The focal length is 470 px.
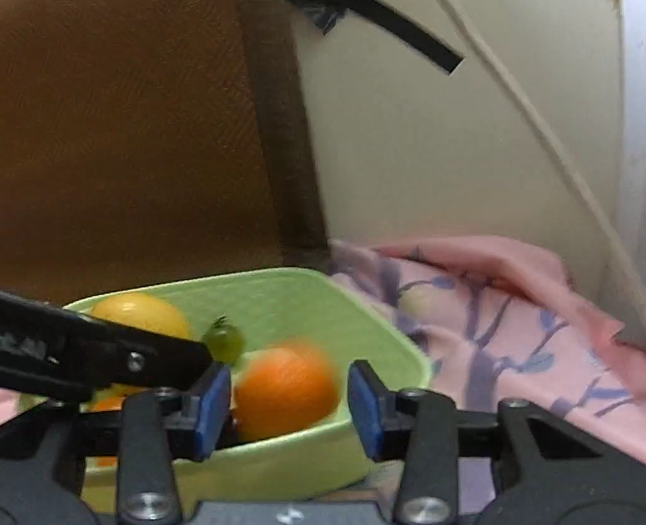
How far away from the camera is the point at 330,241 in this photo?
1.167 feet

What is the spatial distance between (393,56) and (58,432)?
32.4 cm

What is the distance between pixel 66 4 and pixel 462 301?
1.263 feet

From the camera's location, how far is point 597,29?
0.981 ft

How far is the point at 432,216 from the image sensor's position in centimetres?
36.0

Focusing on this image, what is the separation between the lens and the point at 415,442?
7.9 centimetres

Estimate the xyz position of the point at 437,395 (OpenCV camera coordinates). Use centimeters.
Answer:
(2.7, 3.0, 10.3)

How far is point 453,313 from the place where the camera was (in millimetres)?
325

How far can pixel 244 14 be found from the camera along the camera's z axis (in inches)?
11.59

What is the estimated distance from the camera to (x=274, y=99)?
0.315m

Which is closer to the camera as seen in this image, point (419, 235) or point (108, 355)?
point (108, 355)

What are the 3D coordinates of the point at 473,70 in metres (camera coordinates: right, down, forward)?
(0.115, -0.144, 0.321)

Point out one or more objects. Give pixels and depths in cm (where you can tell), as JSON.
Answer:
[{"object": "brown woven cushion", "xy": [109, 109], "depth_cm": 32.1}, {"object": "white cable", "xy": [518, 90]}]

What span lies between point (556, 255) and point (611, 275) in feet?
0.199

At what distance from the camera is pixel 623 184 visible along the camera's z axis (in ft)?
1.093

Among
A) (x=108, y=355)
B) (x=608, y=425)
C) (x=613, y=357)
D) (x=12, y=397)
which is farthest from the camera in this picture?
(x=613, y=357)

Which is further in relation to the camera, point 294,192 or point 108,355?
point 294,192

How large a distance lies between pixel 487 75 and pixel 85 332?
0.329 m
